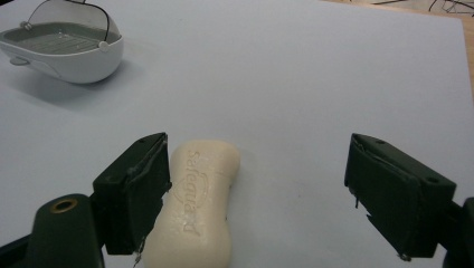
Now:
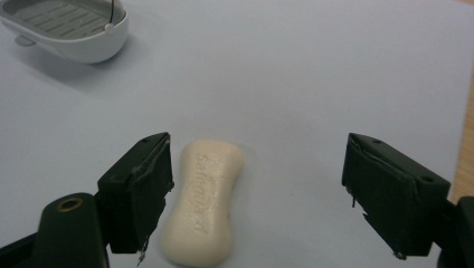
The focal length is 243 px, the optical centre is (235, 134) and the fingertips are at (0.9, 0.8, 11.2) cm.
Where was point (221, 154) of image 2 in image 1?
[215, 150]
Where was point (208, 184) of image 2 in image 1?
[200, 181]
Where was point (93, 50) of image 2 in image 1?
[87, 68]
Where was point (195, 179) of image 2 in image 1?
[186, 176]
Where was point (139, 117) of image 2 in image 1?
[129, 129]
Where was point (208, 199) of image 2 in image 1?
[201, 197]
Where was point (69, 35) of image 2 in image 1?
[64, 53]
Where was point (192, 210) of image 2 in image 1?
[182, 209]
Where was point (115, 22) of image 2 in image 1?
[110, 42]
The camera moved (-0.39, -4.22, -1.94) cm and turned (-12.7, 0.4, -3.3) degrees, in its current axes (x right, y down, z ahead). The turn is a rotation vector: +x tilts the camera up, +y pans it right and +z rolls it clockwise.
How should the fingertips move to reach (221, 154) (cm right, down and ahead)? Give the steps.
Match in image 1: (215, 150)
Lens distortion: small
Corrected for the turn = (215, 150) rotated by (12.7, -0.4, 3.3) degrees = (214, 95)
Shift in y = 95 - 154 = -59 px
Pixels from centre = 95 - 134 = -39 px
Depth = (focal length * move down - pixels from centre * move ahead) / shift = (243 * (-4.22) - (-39) * (-1.94)) / (-59) = (-1025.46 - 75.66) / (-59) = -1101.12 / (-59) = 18.7 cm
Right of the camera = (x - centre x) * depth / focal length = (221 - 235) * 18.7 / 243 = -1.1 cm
Down from the camera = (y - centre y) * depth / focal length = (154 - 134) * 18.7 / 243 = 1.5 cm
Offset = (right, down, depth) - fingertips = (-1.1, 1.5, 18.7) - (0.9, 0.8, 11.2) = (-2.0, 0.7, 7.5) cm
If I closed now, would that point be between the fingertips? no
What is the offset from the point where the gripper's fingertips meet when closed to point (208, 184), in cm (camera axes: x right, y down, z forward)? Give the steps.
Match in image 1: (200, 181)
Lens distortion: small
Corrected for the turn = (200, 181) rotated by (12.7, -0.4, 3.3) degrees = (198, 125)
Shift in y = 125 - 184 = -59 px
Pixels from centre = 125 - 134 = -9 px
Depth = (focal length * move down - pixels from centre * move ahead) / shift = (243 * (-4.22) - (-9) * (-1.94)) / (-59) = (-1025.46 - 17.46) / (-59) = -1042.92 / (-59) = 17.7 cm
Right of the camera = (x - centre x) * depth / focal length = (208 - 235) * 17.7 / 243 = -2.0 cm
Down from the camera = (y - centre y) * depth / focal length = (184 - 134) * 17.7 / 243 = 3.6 cm
Offset = (right, down, depth) - fingertips = (-2.0, 3.6, 17.7) - (0.9, 0.8, 11.2) = (-2.9, 2.8, 6.5) cm
If I closed now, would that point be between the fingertips? no
